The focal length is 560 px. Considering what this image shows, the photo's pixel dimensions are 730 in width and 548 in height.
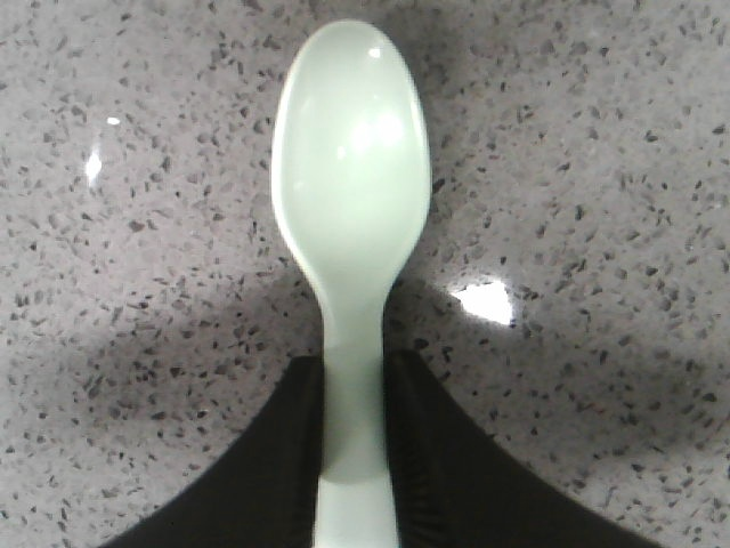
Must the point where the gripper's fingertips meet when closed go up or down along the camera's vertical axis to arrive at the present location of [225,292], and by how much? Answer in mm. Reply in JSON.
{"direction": "up", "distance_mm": 20}

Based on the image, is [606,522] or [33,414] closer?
[606,522]

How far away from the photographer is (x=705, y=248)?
0.125 m

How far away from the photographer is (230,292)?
130 mm

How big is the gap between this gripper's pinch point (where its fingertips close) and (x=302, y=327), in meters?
0.019

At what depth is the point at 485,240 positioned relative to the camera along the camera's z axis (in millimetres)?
127

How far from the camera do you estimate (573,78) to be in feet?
0.404

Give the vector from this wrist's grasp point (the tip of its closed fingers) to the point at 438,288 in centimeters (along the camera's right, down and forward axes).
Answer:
(1.9, -2.1, 0.7)

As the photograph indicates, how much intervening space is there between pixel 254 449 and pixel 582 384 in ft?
0.265

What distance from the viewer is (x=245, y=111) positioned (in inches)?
4.95

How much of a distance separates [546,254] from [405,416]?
5.3cm

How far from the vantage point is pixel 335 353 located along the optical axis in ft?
0.384

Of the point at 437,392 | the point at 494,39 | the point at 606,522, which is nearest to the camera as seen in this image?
the point at 606,522

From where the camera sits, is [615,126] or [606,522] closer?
[606,522]

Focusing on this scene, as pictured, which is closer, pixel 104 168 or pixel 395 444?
pixel 395 444

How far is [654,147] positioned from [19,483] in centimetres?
16.6

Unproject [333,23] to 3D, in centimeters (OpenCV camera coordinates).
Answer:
(-0.4, -4.6, 11.5)

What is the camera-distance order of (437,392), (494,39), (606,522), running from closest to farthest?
(606,522) < (437,392) < (494,39)

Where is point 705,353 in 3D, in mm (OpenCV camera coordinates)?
(78, 23, 126)

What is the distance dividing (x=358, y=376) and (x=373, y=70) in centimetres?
6.3

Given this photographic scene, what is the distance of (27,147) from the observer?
13.0cm

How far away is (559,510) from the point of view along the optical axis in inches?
2.61

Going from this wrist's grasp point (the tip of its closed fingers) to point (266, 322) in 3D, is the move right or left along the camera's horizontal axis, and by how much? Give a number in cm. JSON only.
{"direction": "left", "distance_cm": 2.0}

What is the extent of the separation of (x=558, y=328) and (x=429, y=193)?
43 millimetres

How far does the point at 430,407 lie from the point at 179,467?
0.072 metres

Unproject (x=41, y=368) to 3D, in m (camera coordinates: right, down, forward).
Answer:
(-0.073, 0.028, 0.134)

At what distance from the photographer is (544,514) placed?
2.58 inches
